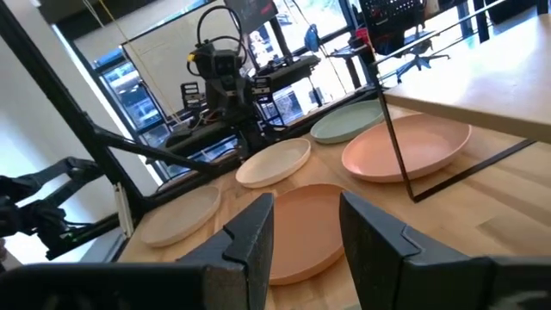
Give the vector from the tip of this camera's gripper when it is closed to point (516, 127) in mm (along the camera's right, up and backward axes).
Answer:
(126, 35, -50)

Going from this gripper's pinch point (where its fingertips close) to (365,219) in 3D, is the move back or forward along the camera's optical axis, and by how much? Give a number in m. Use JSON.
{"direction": "back", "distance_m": 0.030}

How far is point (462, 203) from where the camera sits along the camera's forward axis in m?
0.32

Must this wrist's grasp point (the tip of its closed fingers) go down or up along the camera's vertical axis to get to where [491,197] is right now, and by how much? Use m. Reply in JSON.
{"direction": "down", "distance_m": 0.027}

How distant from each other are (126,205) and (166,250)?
271 millimetres

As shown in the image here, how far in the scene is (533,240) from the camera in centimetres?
24.6

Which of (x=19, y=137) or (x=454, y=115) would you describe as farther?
(x=19, y=137)

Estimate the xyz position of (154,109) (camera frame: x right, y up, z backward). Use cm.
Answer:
(-152.7, 56.5, -337.5)

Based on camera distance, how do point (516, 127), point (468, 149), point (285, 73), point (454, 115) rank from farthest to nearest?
point (285, 73) → point (468, 149) → point (454, 115) → point (516, 127)

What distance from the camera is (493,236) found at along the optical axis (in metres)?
0.27

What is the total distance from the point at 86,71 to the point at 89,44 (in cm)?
30.2

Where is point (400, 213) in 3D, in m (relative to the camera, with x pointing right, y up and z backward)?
(0.150, -0.072, -0.346)

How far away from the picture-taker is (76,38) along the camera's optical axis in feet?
9.84

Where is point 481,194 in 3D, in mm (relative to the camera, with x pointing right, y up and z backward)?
(231, -43, -317)

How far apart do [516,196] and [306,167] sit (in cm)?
34.6

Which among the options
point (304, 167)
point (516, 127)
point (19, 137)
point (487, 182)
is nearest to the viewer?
point (516, 127)

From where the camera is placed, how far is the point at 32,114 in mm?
2231

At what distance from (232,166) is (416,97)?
0.59 metres

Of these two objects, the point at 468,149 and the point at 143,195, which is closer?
the point at 468,149

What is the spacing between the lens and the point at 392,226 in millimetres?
75

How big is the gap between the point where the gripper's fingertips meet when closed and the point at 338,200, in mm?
326

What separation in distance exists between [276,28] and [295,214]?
38.82 inches

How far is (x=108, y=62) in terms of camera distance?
315.0 centimetres

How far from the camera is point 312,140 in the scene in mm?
698

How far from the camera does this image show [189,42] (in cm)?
294.6

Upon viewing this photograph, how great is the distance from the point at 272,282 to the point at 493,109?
26.8 centimetres
